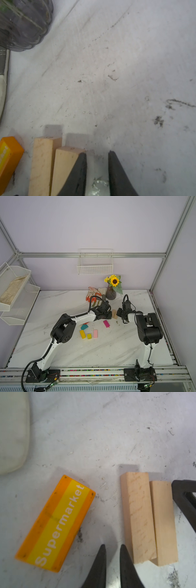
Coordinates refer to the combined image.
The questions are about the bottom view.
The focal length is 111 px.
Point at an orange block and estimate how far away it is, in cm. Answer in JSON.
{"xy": [55, 524], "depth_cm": 7.6}
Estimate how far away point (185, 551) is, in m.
0.132
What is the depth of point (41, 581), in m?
0.081
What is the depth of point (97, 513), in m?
0.102
